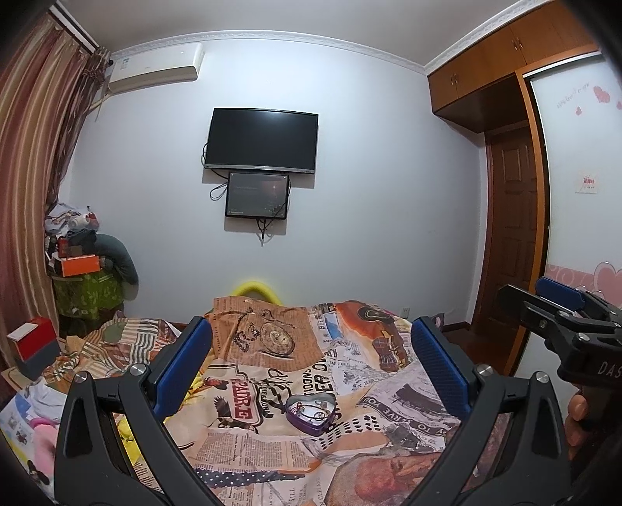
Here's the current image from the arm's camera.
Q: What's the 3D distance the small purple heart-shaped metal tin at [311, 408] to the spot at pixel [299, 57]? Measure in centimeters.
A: 206.2
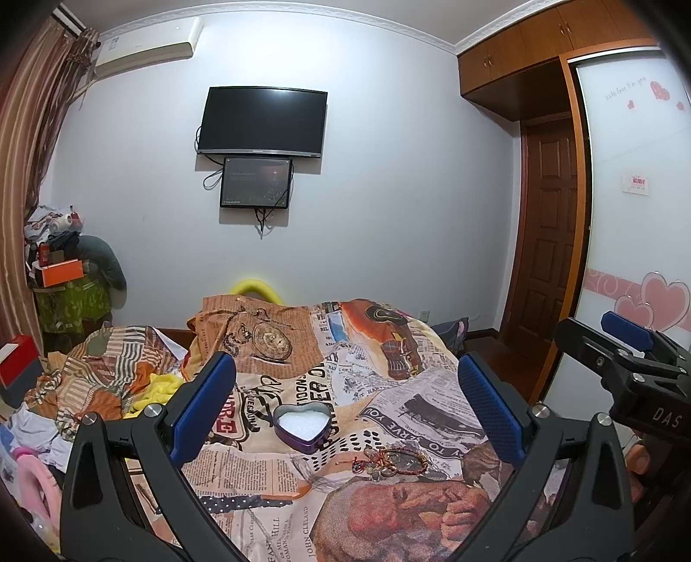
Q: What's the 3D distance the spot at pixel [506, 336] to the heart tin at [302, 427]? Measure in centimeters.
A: 220.2
